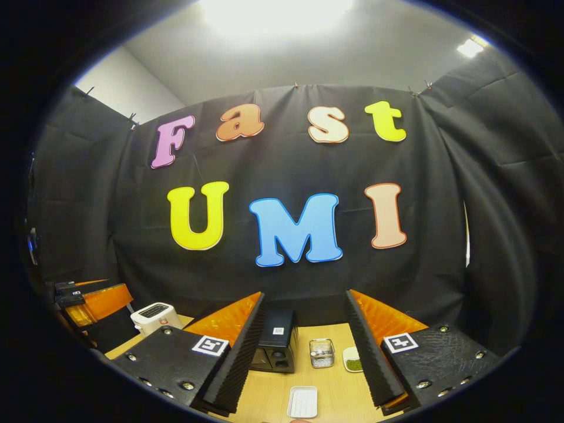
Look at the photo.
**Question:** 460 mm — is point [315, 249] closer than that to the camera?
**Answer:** No.

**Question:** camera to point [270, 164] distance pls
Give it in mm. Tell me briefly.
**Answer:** Point [270, 164] has a depth from the camera of 730 mm.

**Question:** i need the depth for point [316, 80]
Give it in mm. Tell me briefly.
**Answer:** Relative to the camera, point [316, 80] sits at a depth of 938 mm.

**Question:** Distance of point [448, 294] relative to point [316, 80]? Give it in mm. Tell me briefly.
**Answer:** The straight-line distance between point [316, 80] and point [448, 294] is 1569 mm.

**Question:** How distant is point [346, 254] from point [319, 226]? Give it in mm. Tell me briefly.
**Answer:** Between point [319, 226] and point [346, 254], the distance is 158 mm.

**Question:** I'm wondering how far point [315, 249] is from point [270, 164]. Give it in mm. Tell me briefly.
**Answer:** The vector from point [270, 164] to point [315, 249] has a length of 414 mm.

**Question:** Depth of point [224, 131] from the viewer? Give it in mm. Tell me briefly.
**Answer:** Point [224, 131] lies at roughly 777 mm from the camera.

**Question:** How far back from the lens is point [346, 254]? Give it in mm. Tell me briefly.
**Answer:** Looking through the camera, point [346, 254] is about 657 mm away.

